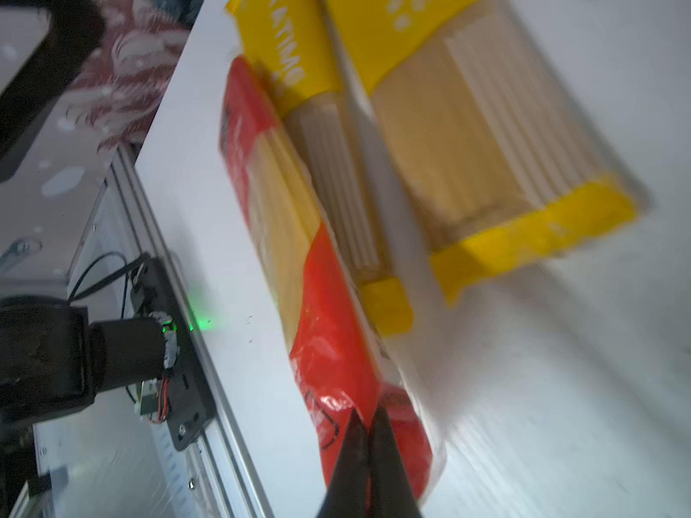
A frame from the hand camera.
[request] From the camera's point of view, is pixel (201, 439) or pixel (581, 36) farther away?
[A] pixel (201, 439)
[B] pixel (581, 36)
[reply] [A]
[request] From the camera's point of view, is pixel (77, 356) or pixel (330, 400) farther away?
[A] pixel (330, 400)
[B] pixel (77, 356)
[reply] [B]
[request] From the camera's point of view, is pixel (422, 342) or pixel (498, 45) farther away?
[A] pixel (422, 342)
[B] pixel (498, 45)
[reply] [A]
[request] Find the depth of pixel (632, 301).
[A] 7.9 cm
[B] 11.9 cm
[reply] [B]
